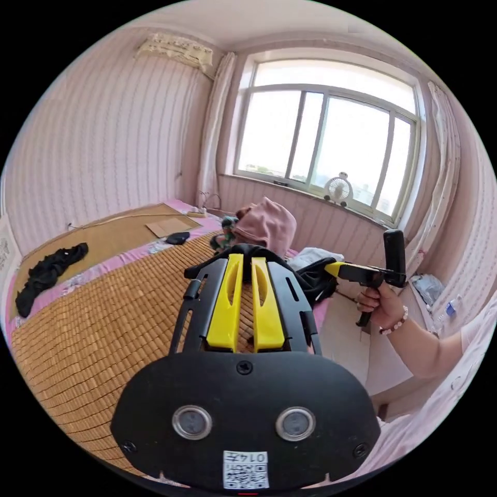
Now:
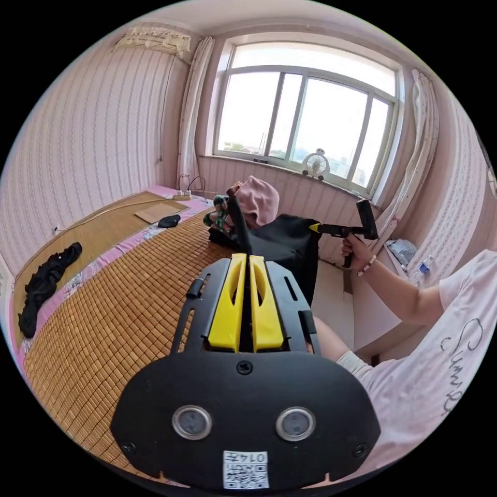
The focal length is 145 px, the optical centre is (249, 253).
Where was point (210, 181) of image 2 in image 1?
[229, 201]
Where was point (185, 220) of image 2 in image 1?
[193, 239]
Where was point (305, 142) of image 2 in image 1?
[326, 165]
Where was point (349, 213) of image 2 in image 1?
[373, 244]
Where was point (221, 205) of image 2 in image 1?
[229, 228]
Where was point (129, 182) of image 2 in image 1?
[148, 192]
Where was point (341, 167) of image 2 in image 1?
[363, 194]
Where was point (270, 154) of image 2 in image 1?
[291, 176]
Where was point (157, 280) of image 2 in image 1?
[149, 300]
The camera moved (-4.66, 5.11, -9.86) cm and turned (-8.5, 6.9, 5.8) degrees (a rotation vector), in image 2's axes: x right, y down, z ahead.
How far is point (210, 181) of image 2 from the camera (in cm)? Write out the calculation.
In image 1: (229, 201)
Lens distortion: too large to triangulate
Depth ≈ 191.5 cm
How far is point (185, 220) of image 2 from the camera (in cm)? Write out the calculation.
In image 1: (193, 239)
Lens distortion: too large to triangulate
Depth ≈ 106.2 cm
